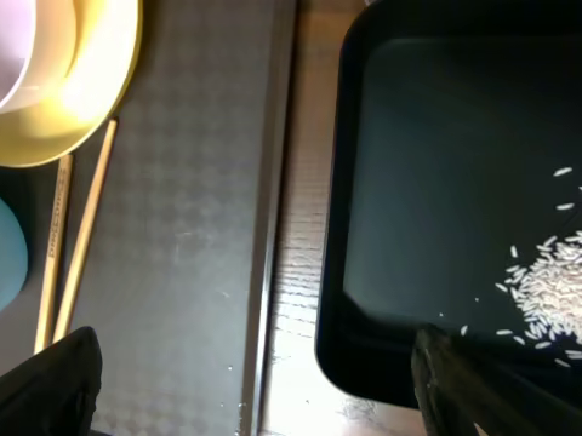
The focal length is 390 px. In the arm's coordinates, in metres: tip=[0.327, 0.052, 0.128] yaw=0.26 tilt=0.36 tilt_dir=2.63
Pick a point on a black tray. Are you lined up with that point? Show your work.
Black tray: pixel (488, 85)
Going straight down, the gripper lands at: (312, 234)
Offset right in the image ≈ 0.082 m
Offset up in the image ≈ 0.081 m
Image right, in the arm's axes = (cos(yaw), sin(yaw)) = (cos(0.26), sin(0.26)) = (0.966, 0.257)
Image up, in the arm's axes = (-sin(yaw), cos(yaw)) = (-0.257, 0.966)
Move = offset right * image right + offset up * image up = 0.082 * (0.966, 0.257) + 0.081 * (-0.257, 0.966) = (0.058, 0.099) m
Goal = tip + move = (0.327, 0.052) + (0.058, 0.099) = (0.385, 0.151) m
Length of the move = sqrt(0.058^2 + 0.099^2) = 0.115 m
Lined up (within 0.02 m)? 0.115 >= 0.02, so no
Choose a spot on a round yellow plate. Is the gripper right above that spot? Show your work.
Round yellow plate: pixel (22, 138)
Going straight down, the gripper lands at: (312, 234)
Offset right in the image ≈ -0.190 m
Offset up in the image ≈ 0.055 m
Image right, in the arm's axes = (cos(yaw), sin(yaw)) = (cos(0.26), sin(0.26)) = (0.966, 0.257)
Image up, in the arm's axes = (-sin(yaw), cos(yaw)) = (-0.257, 0.966)
Move = offset right * image right + offset up * image up = -0.190 * (0.966, 0.257) + 0.055 * (-0.257, 0.966) = (-0.198, 0.004) m
Goal = tip + move = (0.327, 0.052) + (-0.198, 0.004) = (0.129, 0.056) m
Length of the move = sqrt((-0.198)^2 + 0.004^2) = 0.198 m
Lined up (within 0.02 m)? 0.198 >= 0.02, so no
